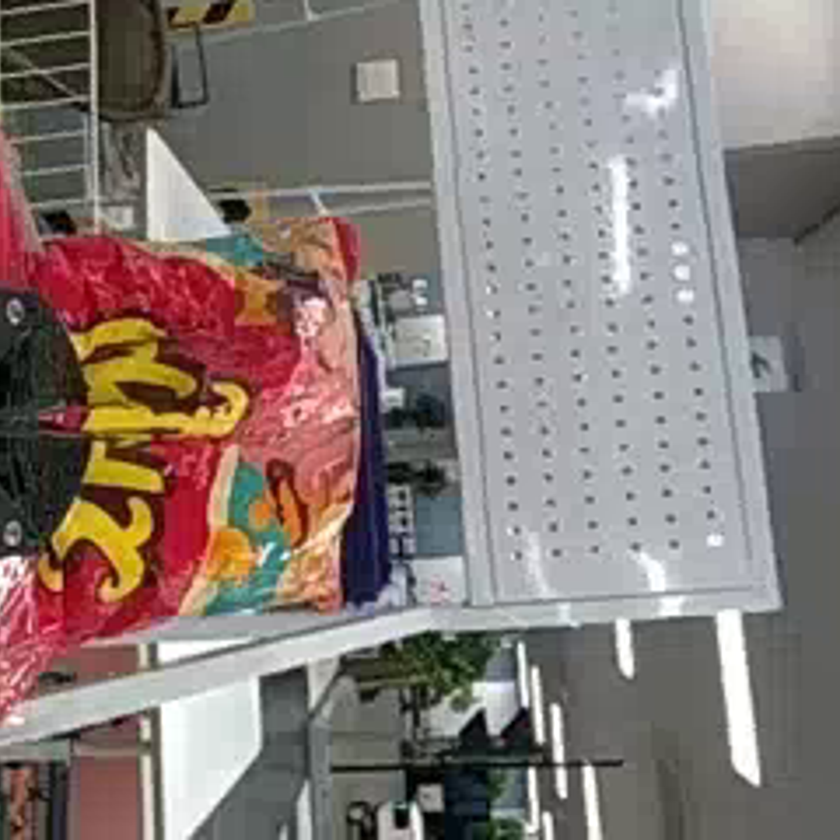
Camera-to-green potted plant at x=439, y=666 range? 853.5 centimeters
